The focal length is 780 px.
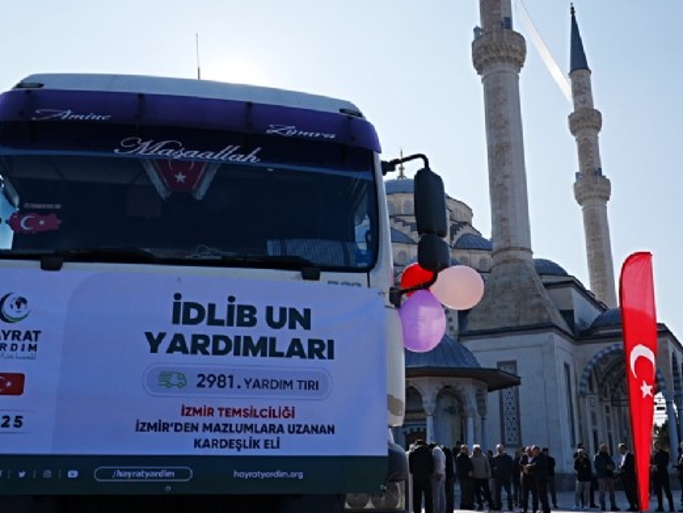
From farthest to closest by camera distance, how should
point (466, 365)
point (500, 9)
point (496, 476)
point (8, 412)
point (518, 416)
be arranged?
point (500, 9) → point (518, 416) → point (466, 365) → point (496, 476) → point (8, 412)

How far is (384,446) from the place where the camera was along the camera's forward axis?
143 inches

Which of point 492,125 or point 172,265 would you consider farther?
point 492,125

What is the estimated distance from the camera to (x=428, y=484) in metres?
12.3

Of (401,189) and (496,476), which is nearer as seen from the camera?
(496,476)

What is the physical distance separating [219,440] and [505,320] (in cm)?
2723

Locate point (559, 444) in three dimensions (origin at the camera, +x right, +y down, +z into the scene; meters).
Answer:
(7.51, 6.47, 26.82)

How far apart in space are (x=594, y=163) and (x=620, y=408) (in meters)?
14.1

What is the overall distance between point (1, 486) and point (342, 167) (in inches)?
90.0

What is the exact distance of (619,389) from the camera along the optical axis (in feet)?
119

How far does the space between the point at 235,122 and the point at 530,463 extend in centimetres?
1284

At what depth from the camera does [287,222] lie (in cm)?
413

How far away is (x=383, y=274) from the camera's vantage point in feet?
13.4

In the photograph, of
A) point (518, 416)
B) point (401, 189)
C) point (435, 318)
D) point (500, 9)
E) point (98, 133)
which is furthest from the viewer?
point (401, 189)

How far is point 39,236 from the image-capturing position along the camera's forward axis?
3811 mm

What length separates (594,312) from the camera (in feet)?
120

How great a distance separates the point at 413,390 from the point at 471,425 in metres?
2.18

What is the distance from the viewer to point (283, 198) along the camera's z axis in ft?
13.7

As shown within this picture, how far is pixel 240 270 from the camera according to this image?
3831 millimetres

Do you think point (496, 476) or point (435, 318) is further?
point (496, 476)

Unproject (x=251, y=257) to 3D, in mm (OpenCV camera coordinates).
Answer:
(-449, 7, 3908)

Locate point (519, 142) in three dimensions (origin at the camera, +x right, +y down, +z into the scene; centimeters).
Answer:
(737, -471, 3219)

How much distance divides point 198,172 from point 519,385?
23675mm
